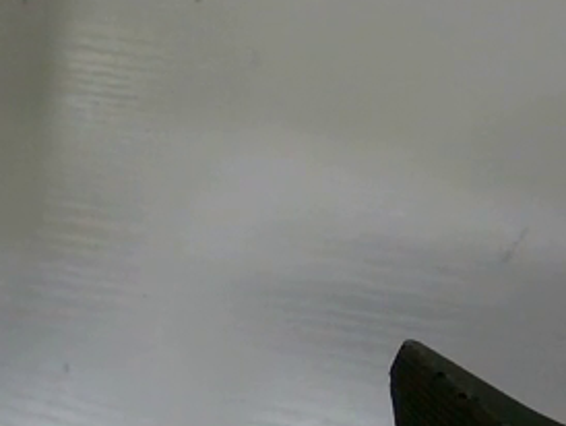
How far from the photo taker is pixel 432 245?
266 millimetres

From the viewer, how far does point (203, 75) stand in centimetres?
25.8

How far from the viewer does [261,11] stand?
25.6cm

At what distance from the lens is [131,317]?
0.267 metres

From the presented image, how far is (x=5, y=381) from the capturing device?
10.62 inches

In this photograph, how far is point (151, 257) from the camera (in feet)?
0.869

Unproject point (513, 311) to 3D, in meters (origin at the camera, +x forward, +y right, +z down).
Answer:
(0.269, 0.073, 0.032)

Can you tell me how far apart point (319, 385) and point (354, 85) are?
9.8 cm

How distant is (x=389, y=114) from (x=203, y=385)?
107 millimetres

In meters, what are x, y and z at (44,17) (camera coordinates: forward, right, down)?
(0.255, -0.076, -0.062)

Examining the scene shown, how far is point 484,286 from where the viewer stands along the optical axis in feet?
0.879

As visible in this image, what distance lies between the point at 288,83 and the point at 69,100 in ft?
0.231

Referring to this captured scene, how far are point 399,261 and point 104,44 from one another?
0.385ft

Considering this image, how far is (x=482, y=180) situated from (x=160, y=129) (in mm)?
103

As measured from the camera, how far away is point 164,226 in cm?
26.4

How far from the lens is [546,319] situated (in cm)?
27.0

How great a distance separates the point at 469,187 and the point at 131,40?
0.116m

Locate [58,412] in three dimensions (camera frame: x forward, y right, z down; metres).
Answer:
(0.271, -0.077, 0.069)
